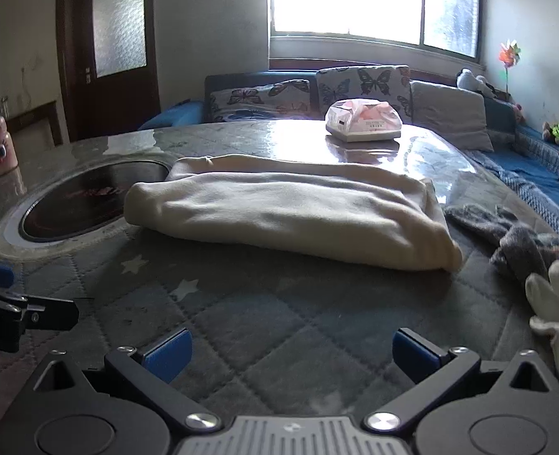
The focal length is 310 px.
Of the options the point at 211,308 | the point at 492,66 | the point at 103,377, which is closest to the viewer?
the point at 103,377

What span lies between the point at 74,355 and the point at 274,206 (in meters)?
0.186

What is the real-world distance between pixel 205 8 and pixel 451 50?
229.4 cm

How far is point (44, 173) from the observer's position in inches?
18.94

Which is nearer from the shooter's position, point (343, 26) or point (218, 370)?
point (218, 370)

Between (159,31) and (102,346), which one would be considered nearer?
(102,346)

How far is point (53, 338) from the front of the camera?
0.527 ft

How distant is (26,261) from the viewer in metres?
0.236

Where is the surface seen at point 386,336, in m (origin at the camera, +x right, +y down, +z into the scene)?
(0.062, 0.063, 0.164)

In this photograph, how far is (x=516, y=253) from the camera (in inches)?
7.44

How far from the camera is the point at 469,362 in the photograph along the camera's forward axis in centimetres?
7.0

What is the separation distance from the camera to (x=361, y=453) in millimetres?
42

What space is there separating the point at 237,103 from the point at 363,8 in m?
1.658

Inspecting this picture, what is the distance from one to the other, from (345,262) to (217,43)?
206.7 cm

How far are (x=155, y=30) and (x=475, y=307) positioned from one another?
7.597ft

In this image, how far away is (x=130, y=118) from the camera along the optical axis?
215.1cm

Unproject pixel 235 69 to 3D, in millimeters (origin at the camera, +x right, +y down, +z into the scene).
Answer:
(-304, -1069, 1879)

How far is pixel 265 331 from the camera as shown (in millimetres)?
171

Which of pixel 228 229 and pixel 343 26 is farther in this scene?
pixel 343 26

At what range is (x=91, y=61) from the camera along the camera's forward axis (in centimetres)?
195.9

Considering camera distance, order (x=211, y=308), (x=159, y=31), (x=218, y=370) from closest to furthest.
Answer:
(x=218, y=370), (x=211, y=308), (x=159, y=31)

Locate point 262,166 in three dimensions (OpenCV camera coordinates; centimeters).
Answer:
(-1.9, -6.7, 33.6)

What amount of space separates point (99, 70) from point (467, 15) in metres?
3.455
